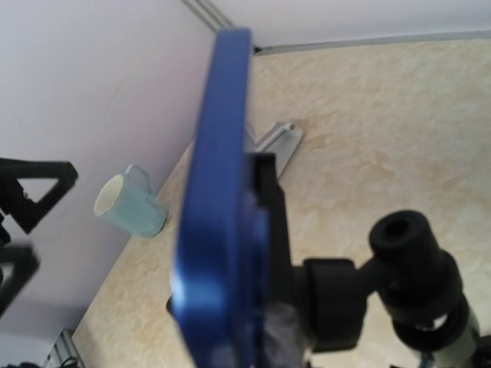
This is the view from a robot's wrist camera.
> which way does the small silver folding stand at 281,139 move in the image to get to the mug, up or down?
down
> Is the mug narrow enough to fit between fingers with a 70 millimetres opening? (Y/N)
N
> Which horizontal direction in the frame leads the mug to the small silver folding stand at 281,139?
right
